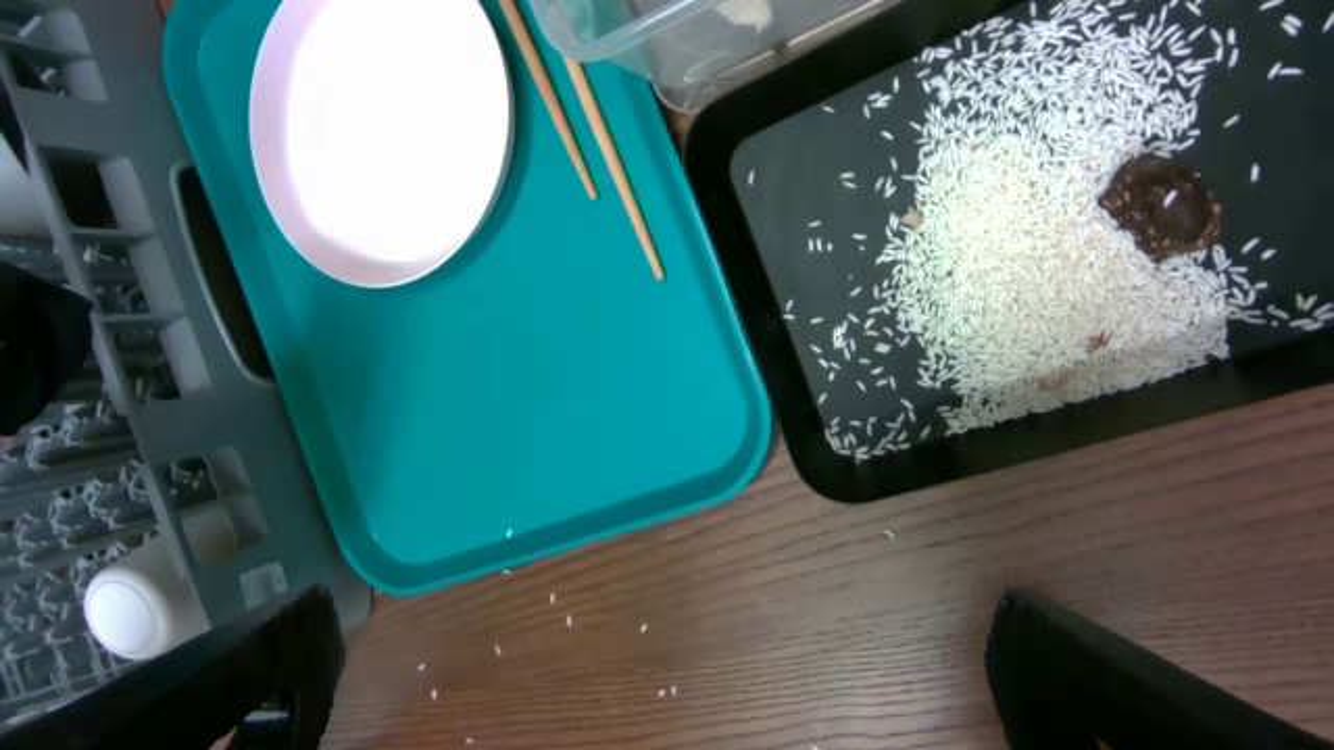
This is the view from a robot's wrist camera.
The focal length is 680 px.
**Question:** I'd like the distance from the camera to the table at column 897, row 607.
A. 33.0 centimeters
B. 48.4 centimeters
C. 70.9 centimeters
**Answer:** A

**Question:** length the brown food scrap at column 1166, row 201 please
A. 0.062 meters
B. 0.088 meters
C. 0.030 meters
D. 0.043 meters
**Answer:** D

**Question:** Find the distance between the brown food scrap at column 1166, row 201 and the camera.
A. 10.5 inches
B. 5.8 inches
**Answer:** A

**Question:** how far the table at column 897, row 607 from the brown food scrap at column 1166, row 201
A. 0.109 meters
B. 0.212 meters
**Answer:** B

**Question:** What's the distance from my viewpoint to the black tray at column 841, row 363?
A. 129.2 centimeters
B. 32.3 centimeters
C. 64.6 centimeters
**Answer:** B

